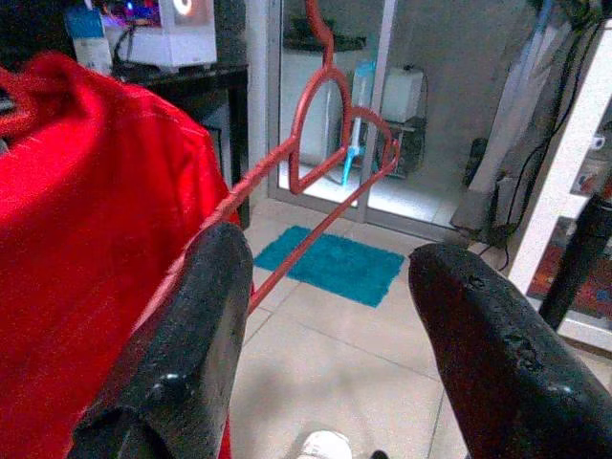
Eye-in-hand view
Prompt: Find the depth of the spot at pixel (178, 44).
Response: approx. 1053 mm

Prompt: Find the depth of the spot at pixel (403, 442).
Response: approx. 854 mm

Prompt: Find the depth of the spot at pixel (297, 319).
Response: approx. 1150 mm

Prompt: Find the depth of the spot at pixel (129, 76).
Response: approx. 1003 mm

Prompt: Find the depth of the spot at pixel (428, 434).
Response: approx. 872 mm

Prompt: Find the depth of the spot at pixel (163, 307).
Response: approx. 66 mm

